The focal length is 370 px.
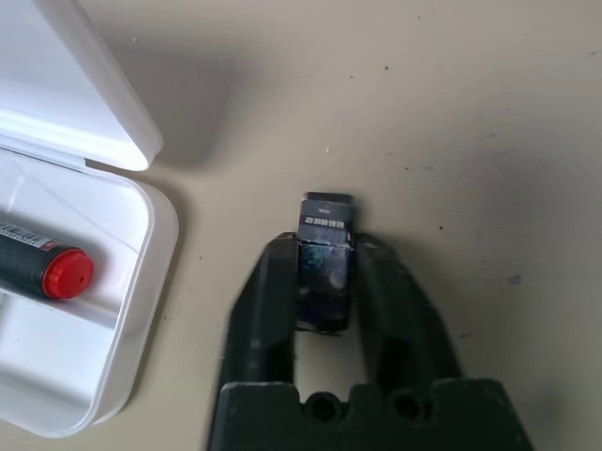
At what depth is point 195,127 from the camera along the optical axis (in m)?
0.140

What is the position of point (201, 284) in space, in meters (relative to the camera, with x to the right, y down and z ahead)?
(-0.033, 0.021, 0.132)

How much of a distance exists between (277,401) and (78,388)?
10.8 centimetres

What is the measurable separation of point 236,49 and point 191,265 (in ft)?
0.274

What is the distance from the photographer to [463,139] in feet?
0.402

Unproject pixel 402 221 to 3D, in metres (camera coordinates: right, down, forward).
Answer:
(0.036, -0.001, 0.123)

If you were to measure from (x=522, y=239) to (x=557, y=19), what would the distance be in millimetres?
75

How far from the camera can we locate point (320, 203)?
11.5cm

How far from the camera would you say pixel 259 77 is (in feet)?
0.452

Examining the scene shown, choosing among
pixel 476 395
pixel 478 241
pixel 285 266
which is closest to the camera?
pixel 476 395

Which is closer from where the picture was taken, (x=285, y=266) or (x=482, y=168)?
(x=285, y=266)

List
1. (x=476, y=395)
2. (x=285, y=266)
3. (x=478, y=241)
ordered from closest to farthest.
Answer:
(x=476, y=395) → (x=285, y=266) → (x=478, y=241)

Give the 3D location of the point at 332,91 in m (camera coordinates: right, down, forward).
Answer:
(0.013, -0.048, 0.132)

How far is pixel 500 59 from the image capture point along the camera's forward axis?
12.4 cm

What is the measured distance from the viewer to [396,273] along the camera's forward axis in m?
0.095

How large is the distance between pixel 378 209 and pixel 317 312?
41 millimetres

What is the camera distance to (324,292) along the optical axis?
4.28 inches

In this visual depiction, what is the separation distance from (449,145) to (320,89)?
0.160ft

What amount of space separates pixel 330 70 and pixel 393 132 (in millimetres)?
33

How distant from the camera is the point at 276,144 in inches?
5.25

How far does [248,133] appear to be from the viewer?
13.6 cm

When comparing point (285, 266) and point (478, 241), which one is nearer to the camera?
point (285, 266)

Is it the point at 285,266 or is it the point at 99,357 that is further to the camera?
the point at 99,357
